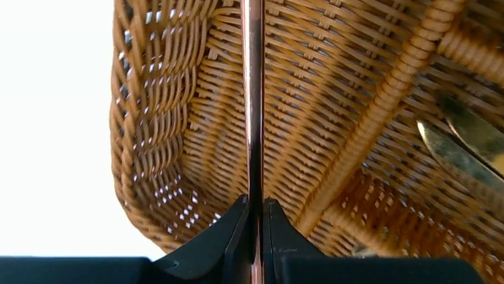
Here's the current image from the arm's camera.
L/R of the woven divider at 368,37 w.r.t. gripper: Right
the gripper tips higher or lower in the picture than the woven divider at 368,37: Lower
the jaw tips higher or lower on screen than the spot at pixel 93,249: Higher
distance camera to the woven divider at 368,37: 16.1 cm
